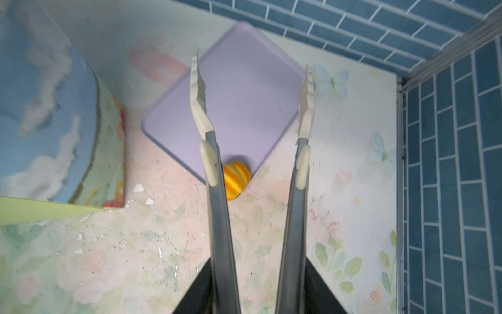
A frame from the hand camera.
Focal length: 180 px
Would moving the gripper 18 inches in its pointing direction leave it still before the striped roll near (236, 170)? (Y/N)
N
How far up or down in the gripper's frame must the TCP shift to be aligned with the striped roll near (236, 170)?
down by 3.3 inches
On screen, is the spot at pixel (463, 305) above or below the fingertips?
below
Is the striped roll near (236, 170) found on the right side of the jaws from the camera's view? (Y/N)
N
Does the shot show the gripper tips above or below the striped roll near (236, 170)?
below
